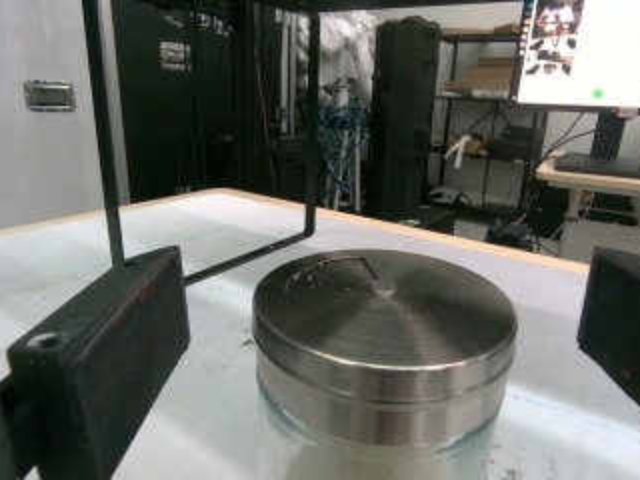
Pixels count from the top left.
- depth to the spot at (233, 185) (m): 1.413
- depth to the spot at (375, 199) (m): 2.477
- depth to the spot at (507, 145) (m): 2.672
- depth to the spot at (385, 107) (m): 2.309
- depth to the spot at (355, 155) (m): 2.345
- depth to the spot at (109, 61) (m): 1.666
